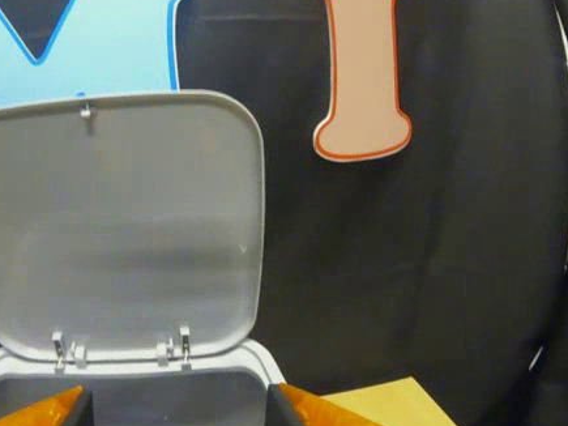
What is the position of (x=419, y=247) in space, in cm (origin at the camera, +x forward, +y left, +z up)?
(55.3, -19.0, -5.2)

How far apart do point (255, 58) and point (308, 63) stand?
6.2cm

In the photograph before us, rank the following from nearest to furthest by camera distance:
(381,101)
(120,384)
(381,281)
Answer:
1. (120,384)
2. (381,101)
3. (381,281)

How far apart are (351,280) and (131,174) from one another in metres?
0.381

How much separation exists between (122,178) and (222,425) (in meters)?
0.225

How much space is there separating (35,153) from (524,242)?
62.3 cm

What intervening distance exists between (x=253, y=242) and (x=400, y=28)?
39.6 centimetres

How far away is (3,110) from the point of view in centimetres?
17.8

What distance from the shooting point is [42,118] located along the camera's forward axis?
7.40 inches

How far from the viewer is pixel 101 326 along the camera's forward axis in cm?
24.1

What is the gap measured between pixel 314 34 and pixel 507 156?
329 mm

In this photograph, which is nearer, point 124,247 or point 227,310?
point 124,247

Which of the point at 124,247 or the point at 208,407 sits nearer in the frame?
the point at 124,247

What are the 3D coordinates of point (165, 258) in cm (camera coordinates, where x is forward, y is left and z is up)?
(23.6, 6.9, -3.0)

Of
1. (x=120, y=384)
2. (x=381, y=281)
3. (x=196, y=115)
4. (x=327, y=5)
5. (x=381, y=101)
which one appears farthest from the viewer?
(x=381, y=281)

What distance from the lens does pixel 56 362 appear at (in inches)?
9.21

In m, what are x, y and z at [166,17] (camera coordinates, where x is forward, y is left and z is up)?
(0.369, 0.108, 0.227)

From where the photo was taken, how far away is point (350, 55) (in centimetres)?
45.2

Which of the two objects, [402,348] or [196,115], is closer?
[196,115]

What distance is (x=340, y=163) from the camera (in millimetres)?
486

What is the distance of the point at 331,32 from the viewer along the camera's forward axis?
0.438 m

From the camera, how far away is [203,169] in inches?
8.82

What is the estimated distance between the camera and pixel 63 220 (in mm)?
211
